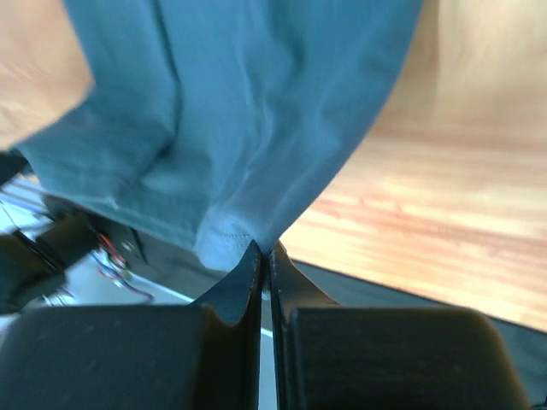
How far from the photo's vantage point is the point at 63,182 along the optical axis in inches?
9.10

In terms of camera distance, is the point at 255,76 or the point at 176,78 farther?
the point at 176,78

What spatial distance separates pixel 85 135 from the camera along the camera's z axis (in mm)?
249

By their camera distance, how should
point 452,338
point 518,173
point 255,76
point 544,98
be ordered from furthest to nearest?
1. point 255,76
2. point 518,173
3. point 544,98
4. point 452,338

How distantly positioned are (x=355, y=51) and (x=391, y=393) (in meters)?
0.172

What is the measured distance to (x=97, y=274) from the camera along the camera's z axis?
54.8 centimetres

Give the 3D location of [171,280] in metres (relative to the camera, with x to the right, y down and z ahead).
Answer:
(-0.126, 0.099, 0.424)

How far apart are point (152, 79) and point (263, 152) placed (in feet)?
0.399

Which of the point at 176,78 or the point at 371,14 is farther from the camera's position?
the point at 176,78

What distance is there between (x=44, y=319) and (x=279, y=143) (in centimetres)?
17.3

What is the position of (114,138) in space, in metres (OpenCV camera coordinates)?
(-0.119, -0.050, 0.253)

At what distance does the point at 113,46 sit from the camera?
0.857ft

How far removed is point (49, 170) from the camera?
23.1 cm

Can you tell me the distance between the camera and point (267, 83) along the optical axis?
0.204 meters

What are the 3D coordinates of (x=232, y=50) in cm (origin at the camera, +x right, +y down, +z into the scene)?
(-2.4, -9.8, 21.1)

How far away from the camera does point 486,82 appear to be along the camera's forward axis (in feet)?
0.509

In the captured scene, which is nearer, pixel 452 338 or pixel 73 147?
pixel 452 338

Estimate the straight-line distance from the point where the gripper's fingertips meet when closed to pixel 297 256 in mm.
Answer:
142

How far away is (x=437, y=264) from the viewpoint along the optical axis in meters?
0.221

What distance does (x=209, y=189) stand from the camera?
0.854 feet

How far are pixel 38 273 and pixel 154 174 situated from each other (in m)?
0.218

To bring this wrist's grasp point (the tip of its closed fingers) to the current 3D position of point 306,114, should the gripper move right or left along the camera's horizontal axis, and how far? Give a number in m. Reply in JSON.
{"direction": "right", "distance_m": 0.022}

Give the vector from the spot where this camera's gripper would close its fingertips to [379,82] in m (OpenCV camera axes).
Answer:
(0.056, -0.081, 0.016)

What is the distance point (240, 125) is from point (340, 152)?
89 millimetres

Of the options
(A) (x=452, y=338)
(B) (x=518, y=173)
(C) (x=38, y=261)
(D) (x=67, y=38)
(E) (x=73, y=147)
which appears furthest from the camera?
(C) (x=38, y=261)

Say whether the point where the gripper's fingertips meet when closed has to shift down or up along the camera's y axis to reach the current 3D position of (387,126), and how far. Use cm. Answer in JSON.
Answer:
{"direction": "up", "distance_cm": 6.5}

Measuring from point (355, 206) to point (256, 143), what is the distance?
81 millimetres
